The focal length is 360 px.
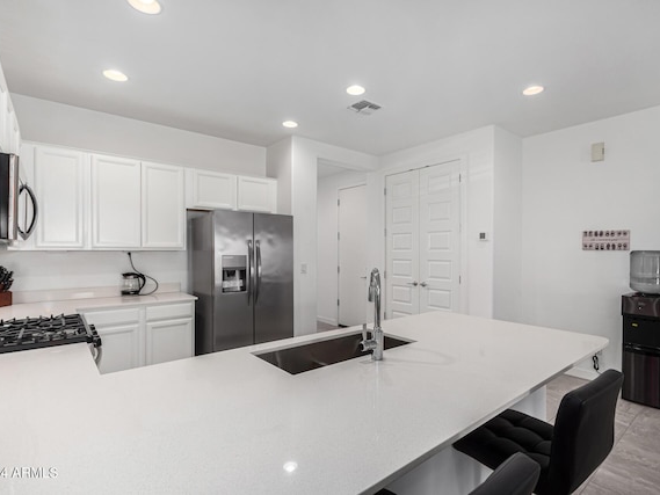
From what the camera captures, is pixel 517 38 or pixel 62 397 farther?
pixel 517 38

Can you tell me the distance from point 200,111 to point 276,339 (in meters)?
2.32

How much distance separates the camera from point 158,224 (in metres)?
3.52

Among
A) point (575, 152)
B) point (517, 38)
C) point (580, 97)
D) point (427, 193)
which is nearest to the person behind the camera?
point (517, 38)

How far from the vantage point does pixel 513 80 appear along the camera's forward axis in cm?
269

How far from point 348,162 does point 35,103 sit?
10.3ft

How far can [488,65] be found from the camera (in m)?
2.49

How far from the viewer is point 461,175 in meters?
4.00

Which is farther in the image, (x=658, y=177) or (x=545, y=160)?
(x=545, y=160)

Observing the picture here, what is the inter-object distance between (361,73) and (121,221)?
244cm

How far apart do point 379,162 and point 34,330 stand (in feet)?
13.6

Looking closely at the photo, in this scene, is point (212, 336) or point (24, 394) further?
point (212, 336)

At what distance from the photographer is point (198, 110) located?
11.2ft

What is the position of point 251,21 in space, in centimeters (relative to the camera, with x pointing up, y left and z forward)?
(129, 45, 209)

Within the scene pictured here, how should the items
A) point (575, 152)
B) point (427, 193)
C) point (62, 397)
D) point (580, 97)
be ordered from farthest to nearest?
point (427, 193), point (575, 152), point (580, 97), point (62, 397)

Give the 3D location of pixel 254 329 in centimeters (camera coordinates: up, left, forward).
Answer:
(-81, 73, 359)

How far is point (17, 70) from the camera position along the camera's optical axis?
2.72 metres

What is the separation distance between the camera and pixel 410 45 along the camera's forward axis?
2.27 metres

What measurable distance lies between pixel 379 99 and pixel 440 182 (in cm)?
153

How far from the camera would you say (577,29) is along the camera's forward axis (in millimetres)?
2039

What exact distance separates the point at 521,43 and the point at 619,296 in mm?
2637

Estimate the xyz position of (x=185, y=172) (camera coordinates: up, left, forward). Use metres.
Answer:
(0.75, 1.43, 3.66)

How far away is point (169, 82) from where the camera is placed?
2.86 meters
